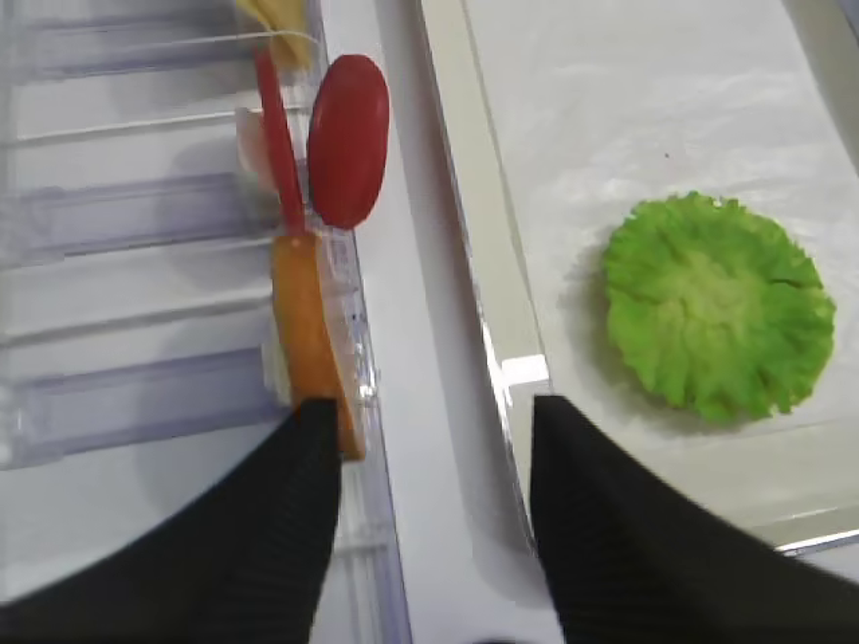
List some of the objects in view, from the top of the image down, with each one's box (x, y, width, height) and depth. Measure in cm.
- white tray: [423, 0, 436, 549], 37.9 cm
- white tray: [0, 0, 411, 644], 32.2 cm
- red oval slice: [255, 48, 50, 185], 28.8 cm
- red oval slice: [307, 55, 82, 174], 28.8 cm
- green lettuce leaf: [604, 192, 231, 231], 32.6 cm
- yellow food piece: [272, 233, 93, 227], 23.2 cm

